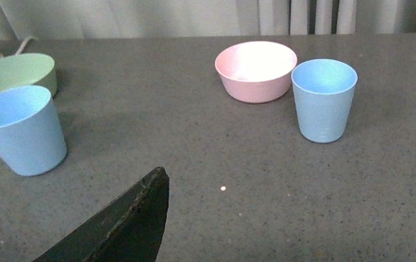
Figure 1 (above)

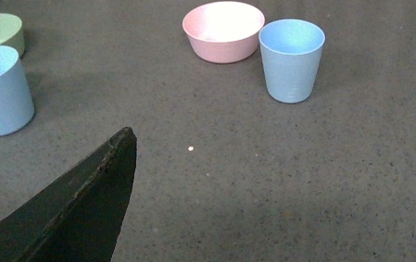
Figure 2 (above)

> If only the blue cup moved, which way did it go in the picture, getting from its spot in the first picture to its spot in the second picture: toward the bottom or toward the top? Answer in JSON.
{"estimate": "toward the top"}
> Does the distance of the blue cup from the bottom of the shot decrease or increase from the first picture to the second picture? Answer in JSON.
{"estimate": "increase"}
